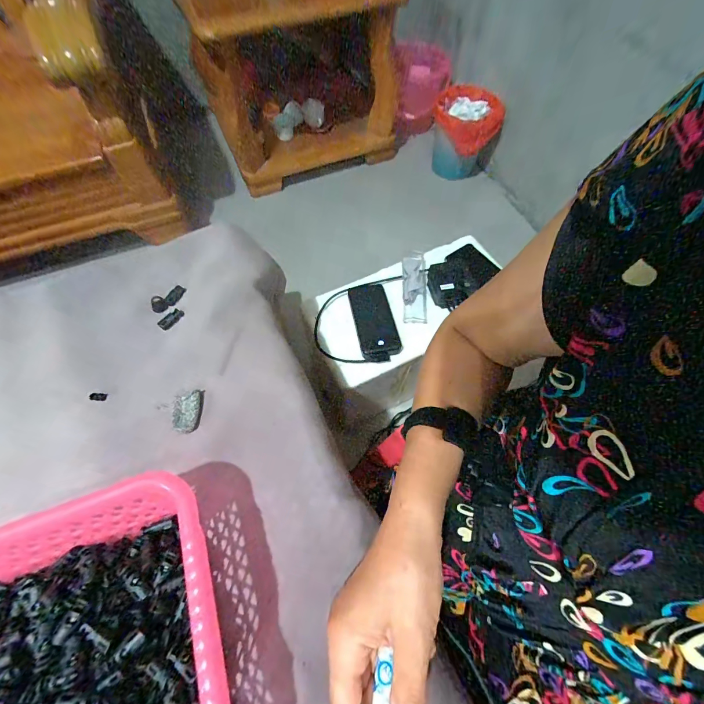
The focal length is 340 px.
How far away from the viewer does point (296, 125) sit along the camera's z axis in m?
1.379

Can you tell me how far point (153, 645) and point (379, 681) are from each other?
6.12 inches

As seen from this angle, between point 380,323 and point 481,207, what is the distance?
3.917ft

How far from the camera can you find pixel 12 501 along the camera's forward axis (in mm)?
307

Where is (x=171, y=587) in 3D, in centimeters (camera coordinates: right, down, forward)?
(-13.6, 17.6, 25.2)

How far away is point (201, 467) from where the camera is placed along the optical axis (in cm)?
32.6

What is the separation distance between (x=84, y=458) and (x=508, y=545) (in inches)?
16.43

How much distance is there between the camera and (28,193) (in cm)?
95.3

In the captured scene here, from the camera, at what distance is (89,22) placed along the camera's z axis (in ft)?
2.299

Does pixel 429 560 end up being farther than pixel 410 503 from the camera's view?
No

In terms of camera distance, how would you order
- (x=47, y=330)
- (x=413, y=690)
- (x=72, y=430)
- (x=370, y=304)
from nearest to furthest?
(x=413, y=690) → (x=72, y=430) → (x=47, y=330) → (x=370, y=304)

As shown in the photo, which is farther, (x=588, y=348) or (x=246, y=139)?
(x=246, y=139)

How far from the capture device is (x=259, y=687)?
247 mm

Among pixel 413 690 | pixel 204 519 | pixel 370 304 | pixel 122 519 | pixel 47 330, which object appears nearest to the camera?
pixel 413 690

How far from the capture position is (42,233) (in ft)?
3.366

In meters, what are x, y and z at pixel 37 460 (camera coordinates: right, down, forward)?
(-0.308, 0.106, 0.328)

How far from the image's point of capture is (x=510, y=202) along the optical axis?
1.507 meters

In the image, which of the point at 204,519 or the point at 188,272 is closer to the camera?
the point at 204,519

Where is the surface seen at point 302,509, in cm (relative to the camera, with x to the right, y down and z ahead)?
(-4.4, 14.1, 30.0)

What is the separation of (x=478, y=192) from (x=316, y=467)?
4.992ft

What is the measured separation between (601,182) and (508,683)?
447 millimetres

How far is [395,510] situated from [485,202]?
1599 mm

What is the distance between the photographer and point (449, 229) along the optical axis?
63.33 inches
